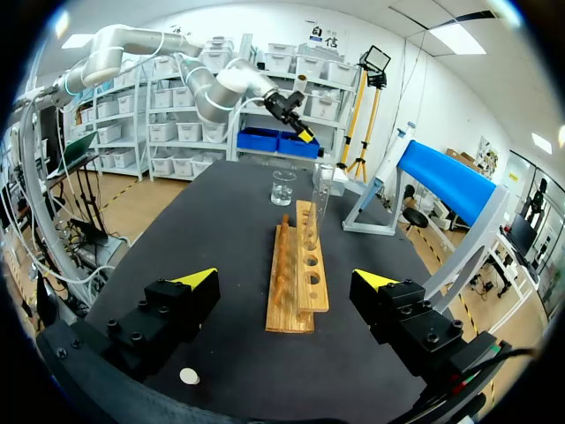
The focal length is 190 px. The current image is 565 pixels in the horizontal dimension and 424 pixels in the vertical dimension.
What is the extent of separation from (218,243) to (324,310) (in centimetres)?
25.7

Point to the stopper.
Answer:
[190,377]

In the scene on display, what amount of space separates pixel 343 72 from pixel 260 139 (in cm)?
111.1

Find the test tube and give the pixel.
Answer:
(320, 189)

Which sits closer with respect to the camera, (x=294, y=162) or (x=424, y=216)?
(x=424, y=216)

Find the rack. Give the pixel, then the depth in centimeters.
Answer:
(300, 283), 20.9 centimeters

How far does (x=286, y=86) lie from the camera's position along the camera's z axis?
6.010 ft

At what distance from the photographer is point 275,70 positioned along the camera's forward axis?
4.974 feet

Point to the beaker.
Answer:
(282, 187)

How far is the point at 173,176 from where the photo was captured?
6.588 feet

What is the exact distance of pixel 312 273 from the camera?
0.740ft

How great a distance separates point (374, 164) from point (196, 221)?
2580 mm

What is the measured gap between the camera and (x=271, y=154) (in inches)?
74.86

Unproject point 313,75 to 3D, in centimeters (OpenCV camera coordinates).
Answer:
(27.3, -130.5, 150.0)

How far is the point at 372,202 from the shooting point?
0.639 m

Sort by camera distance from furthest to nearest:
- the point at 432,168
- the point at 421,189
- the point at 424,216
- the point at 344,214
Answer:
the point at 421,189, the point at 424,216, the point at 344,214, the point at 432,168

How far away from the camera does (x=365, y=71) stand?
4.369 ft

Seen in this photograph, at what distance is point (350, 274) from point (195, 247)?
31.1cm

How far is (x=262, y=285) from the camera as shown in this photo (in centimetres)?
29.1

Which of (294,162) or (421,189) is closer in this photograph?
(294,162)

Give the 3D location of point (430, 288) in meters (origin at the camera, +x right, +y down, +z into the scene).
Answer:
(0.189, 0.106, 0.172)
